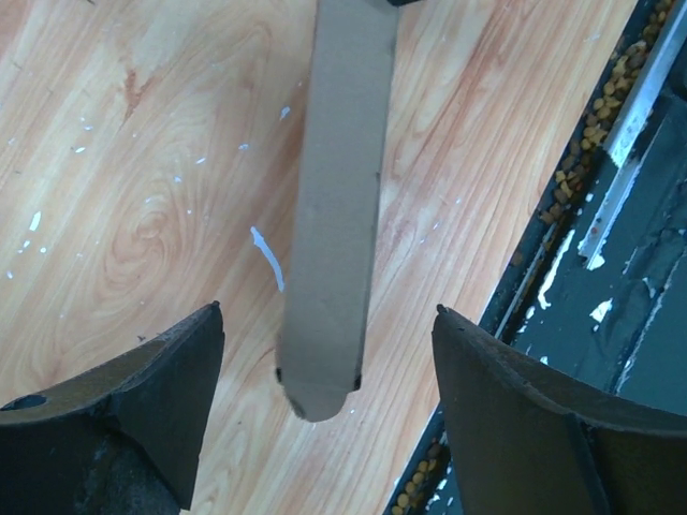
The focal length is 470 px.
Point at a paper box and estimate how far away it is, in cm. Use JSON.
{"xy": [333, 215], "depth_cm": 14.1}
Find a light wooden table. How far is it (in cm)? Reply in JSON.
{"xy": [84, 161], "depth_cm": 21.2}
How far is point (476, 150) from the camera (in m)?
0.240
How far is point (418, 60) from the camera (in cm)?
23.5
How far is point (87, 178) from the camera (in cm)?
21.2
